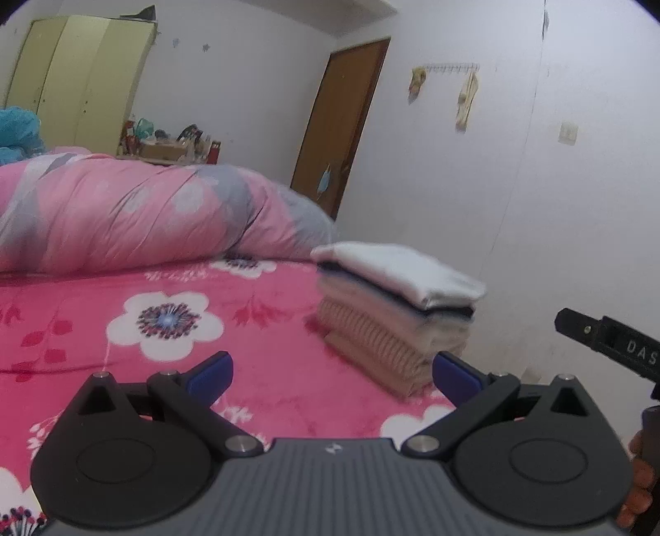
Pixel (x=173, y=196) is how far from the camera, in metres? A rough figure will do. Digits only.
0.73
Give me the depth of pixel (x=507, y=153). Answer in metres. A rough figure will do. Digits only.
1.22
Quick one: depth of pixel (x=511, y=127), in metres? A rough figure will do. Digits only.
1.19
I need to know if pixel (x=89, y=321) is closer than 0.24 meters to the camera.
Nope
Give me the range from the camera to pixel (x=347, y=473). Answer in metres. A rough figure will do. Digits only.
0.05
